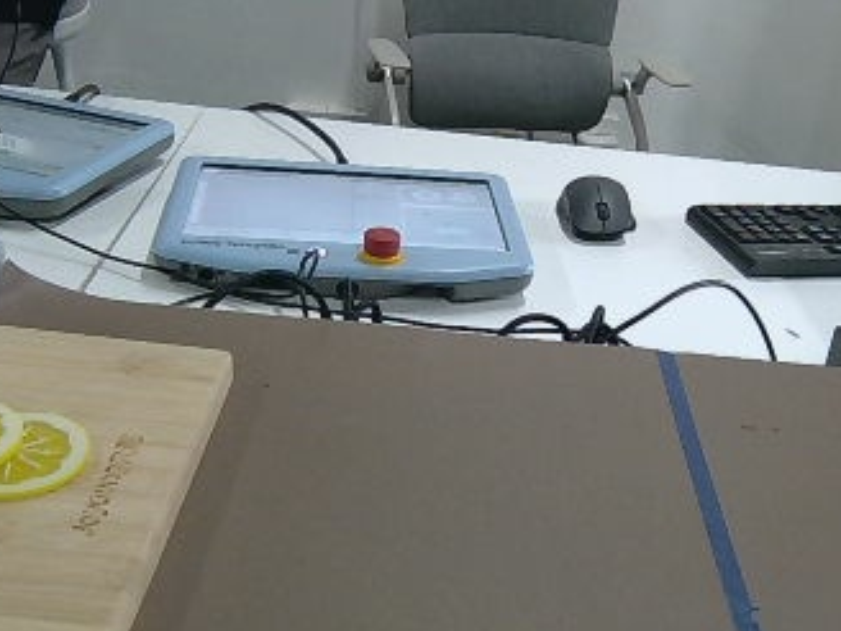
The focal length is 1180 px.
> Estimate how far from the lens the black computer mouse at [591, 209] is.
109.3 centimetres
